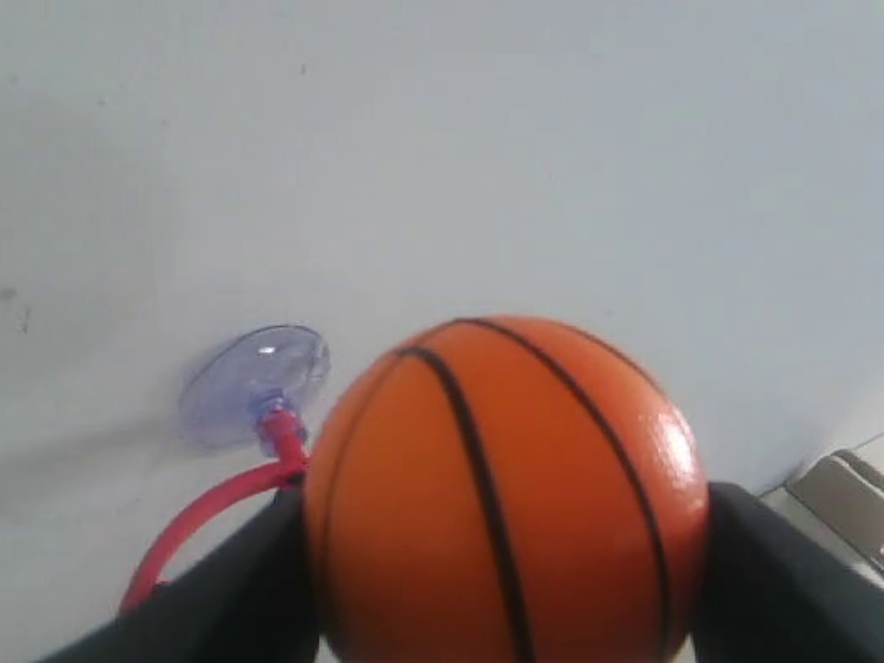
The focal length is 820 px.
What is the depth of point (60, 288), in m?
0.146
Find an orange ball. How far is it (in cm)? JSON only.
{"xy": [507, 483], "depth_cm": 9.5}
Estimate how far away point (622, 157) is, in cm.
22.8
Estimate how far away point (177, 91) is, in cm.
13.6
